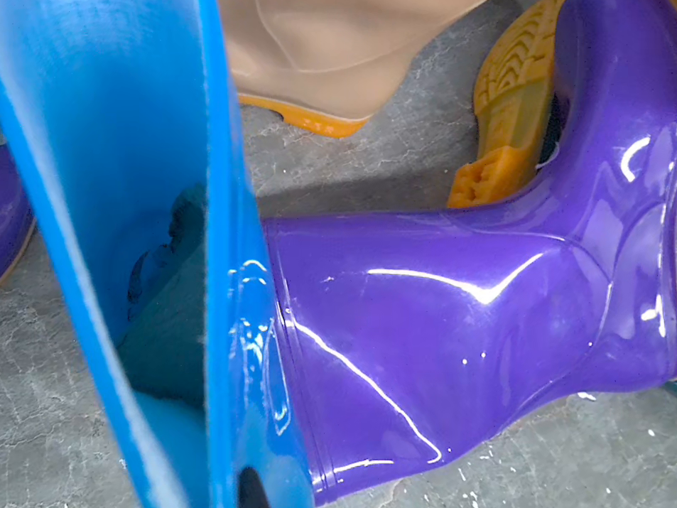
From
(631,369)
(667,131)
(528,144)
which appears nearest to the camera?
(667,131)

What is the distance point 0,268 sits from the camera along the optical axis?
0.252 meters

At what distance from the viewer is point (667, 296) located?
33.4 centimetres

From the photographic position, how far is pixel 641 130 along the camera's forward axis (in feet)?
1.042

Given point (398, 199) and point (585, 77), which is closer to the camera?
point (585, 77)

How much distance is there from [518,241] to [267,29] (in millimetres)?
195

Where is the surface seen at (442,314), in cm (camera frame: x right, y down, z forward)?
(5.8, 3.2, 31.2)

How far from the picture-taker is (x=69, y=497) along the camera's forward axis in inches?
10.34

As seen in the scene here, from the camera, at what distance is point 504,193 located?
0.366m

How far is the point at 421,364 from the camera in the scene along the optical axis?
12.39 inches

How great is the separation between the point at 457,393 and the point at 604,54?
20.8 centimetres

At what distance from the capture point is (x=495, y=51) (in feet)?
1.476

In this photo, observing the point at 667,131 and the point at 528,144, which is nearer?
the point at 667,131

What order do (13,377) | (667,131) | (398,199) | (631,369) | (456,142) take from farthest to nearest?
(456,142) → (398,199) → (631,369) → (667,131) → (13,377)

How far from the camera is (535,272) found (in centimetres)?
31.7

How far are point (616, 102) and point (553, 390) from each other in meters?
0.165

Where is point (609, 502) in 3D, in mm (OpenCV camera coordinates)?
(179, 158, 398)

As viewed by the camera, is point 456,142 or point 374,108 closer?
point 374,108

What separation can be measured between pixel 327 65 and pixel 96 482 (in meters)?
0.283

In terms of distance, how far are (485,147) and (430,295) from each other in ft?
0.520

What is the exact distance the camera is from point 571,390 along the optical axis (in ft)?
1.137

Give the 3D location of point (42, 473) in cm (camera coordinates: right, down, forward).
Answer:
(-17.4, 12.2, 25.9)

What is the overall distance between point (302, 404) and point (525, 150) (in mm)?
227
